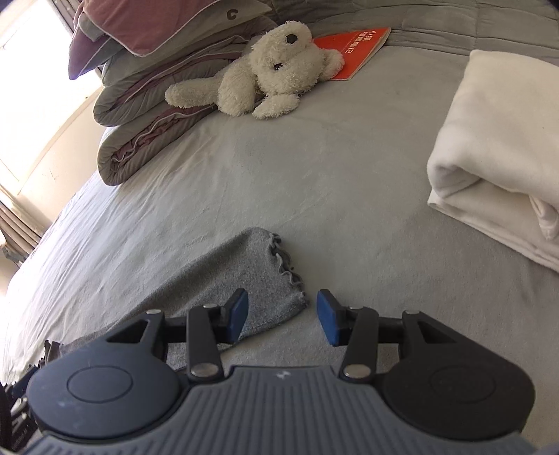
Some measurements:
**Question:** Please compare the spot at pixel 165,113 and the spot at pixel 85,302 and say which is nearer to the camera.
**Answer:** Pretty sure it's the spot at pixel 85,302.

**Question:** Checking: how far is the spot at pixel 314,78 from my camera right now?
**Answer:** Approximately 343 mm.

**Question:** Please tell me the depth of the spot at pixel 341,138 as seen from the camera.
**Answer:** The camera is 253 mm from the spot at pixel 341,138.

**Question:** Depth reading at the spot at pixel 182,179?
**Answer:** 371 mm from the camera.

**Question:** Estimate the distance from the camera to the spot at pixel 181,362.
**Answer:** Roughly 154 mm from the viewpoint.

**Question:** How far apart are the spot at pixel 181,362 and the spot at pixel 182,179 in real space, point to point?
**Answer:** The distance is about 288 mm.

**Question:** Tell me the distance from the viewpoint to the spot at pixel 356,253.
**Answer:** Looks like 170 mm.

